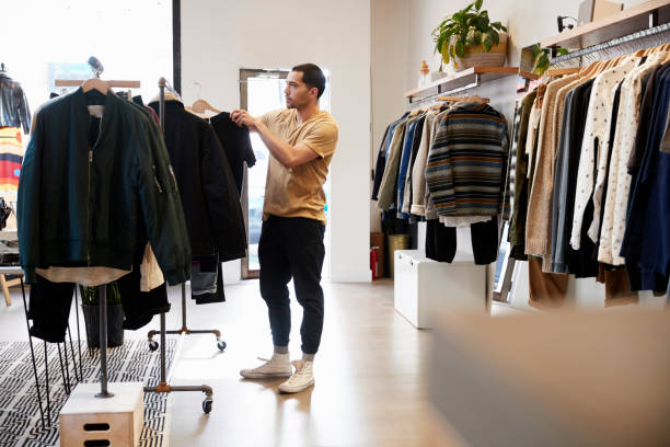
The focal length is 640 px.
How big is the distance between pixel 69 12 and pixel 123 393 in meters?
4.70

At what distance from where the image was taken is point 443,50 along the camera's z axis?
15.0 feet

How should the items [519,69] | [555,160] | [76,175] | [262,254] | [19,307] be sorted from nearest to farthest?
1. [76,175]
2. [555,160]
3. [262,254]
4. [519,69]
5. [19,307]

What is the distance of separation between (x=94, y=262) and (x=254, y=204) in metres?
4.32

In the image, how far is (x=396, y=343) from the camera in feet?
13.3

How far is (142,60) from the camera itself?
6168 mm

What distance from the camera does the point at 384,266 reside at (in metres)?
6.88

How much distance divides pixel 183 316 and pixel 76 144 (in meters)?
1.96

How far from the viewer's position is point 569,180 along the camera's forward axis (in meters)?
2.59

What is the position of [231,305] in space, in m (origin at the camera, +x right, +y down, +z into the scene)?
(-0.86, 0.68, 5.28)

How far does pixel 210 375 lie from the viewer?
135 inches

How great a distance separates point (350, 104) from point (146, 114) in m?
4.11

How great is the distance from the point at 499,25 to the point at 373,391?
8.85 feet

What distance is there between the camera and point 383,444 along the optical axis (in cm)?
255

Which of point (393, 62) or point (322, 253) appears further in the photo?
point (393, 62)

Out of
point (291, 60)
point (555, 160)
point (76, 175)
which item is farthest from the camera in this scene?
point (291, 60)

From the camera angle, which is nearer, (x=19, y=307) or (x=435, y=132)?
(x=435, y=132)

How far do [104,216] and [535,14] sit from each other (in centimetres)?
306

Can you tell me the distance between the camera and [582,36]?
2877 millimetres

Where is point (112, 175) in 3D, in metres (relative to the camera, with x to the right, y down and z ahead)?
(-0.83, -0.18, 2.37)

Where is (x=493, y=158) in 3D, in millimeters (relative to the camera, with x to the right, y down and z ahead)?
(982, -405, 3953)

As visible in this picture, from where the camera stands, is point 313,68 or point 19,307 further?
point 19,307

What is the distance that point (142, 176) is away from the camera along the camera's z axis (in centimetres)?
235
